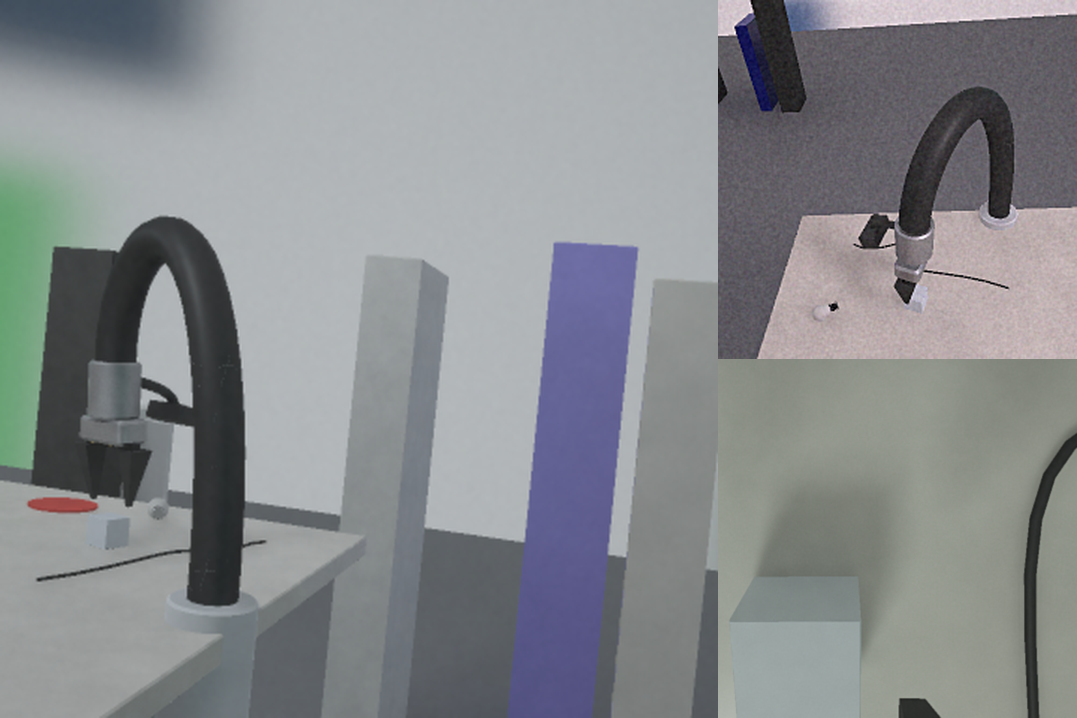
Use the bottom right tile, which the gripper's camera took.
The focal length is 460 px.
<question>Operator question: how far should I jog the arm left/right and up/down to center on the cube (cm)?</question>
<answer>Right 0.3 cm, up 0.6 cm.</answer>
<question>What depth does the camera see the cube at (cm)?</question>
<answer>Around 13.1 cm.</answer>
